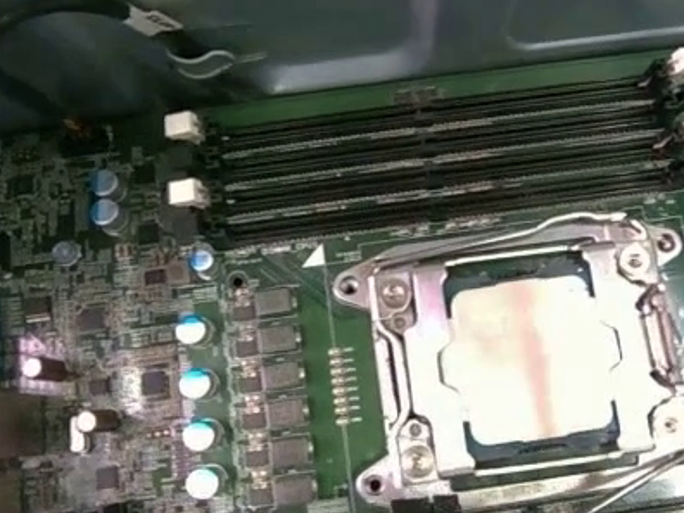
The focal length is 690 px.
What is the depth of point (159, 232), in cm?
20.4
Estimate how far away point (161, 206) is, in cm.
20.5
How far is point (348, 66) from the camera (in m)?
0.209
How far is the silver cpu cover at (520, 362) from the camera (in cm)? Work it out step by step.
Actual span ≈ 8.3 cm
Edge pixels: (380, 389), (672, 333)
Span in the image = √((672 − 380)² + (389 − 333)²) = 297 px
Depth = focal length × actual span ÷ span in the image = 690 × 8.3 ÷ 297 = 19.3 cm
